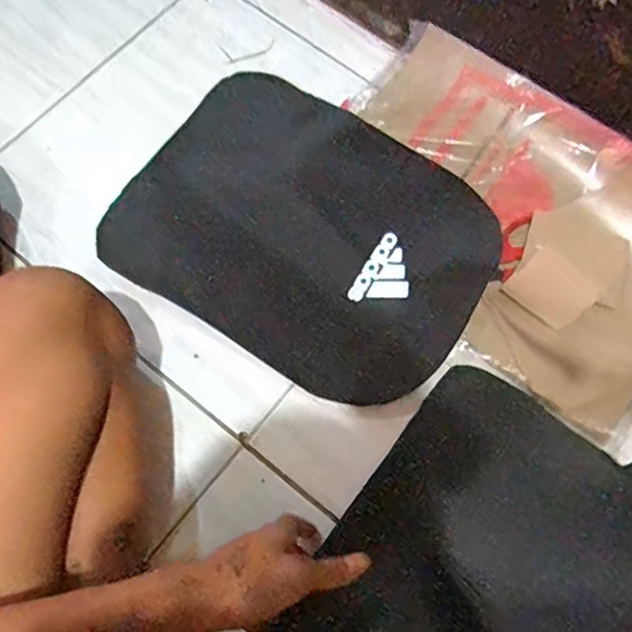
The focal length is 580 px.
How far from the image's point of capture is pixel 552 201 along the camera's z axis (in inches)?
23.88

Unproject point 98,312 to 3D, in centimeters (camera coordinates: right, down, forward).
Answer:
(-15.8, -0.3, 42.0)

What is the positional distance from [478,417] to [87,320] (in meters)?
0.350

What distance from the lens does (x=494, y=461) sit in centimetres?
52.2

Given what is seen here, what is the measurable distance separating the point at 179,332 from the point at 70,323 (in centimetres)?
16.1

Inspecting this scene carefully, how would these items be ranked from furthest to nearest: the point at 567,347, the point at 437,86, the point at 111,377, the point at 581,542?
the point at 437,86, the point at 567,347, the point at 581,542, the point at 111,377

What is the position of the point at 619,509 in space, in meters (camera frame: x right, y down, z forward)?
(0.272, 0.174, 0.518)

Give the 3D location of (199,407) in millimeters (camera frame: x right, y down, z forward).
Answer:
(-109, 86, 537)

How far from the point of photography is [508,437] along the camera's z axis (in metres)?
0.531

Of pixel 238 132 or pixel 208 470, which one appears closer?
pixel 208 470

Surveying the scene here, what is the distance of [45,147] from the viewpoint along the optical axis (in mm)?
633

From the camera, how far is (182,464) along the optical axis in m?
0.515

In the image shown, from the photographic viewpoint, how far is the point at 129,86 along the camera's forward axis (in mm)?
658

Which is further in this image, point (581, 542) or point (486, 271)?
point (486, 271)

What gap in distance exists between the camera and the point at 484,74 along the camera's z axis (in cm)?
64.6

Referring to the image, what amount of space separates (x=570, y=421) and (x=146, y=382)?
0.381 meters

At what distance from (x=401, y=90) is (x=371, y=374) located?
0.317m

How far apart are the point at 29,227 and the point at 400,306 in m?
0.385

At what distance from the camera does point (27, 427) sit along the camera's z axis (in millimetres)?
396

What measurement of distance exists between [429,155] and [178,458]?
1.318 feet

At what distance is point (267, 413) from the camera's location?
0.540 meters

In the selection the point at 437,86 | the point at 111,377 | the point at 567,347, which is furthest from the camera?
the point at 437,86

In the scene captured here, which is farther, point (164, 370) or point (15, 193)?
point (15, 193)
